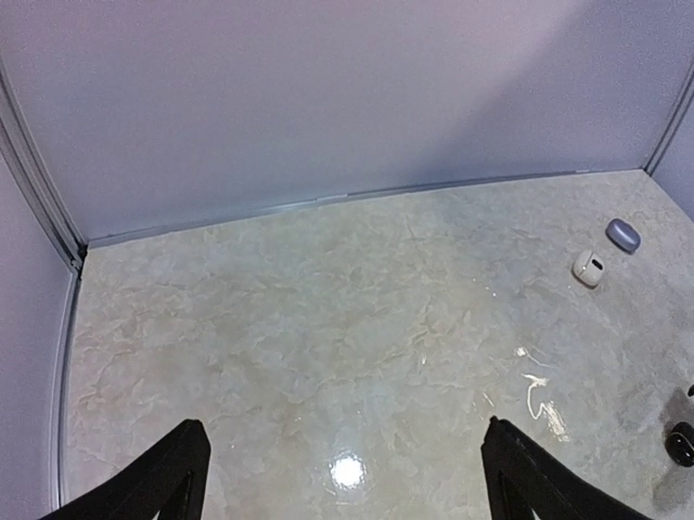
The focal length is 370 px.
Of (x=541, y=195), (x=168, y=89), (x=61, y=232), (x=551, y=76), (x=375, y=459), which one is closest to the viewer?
(x=375, y=459)

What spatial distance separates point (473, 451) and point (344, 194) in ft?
1.207

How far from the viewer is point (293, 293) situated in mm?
394

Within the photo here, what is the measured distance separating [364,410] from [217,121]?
34.1 cm

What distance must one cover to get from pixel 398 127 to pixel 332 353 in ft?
0.973

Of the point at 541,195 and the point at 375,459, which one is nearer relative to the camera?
the point at 375,459

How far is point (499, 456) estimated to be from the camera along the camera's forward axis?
0.081 m

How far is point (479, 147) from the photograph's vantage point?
1.716 ft

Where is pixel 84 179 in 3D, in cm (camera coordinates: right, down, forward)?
(-32.2, -9.4, 37.4)

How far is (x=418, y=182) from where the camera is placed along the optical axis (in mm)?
546

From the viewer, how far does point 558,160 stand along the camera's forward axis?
59.2cm

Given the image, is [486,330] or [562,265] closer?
[486,330]

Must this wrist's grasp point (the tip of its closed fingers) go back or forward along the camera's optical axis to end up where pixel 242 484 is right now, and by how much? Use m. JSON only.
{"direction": "forward", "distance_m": 0.167}

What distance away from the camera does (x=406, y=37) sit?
367mm

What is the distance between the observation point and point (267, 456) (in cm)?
27.9

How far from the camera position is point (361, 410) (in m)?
0.313

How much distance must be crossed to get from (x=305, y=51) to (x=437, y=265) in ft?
0.941

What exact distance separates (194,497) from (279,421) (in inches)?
9.32

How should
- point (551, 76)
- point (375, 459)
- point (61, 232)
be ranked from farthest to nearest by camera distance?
point (551, 76), point (61, 232), point (375, 459)

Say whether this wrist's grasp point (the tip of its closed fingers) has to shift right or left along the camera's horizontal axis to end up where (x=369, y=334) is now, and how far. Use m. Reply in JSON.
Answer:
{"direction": "right", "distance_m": 0.025}

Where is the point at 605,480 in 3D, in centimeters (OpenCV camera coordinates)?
(26.1, 22.5, 25.6)

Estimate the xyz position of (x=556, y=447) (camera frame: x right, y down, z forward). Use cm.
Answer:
(20.7, 18.8, 28.5)

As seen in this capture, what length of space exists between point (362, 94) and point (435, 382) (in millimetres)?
330

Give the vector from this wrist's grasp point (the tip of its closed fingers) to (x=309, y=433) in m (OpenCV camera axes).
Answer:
(-0.030, 0.103, 0.203)

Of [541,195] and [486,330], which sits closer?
[486,330]

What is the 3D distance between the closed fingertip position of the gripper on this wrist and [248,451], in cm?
23.5

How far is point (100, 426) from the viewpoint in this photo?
274mm
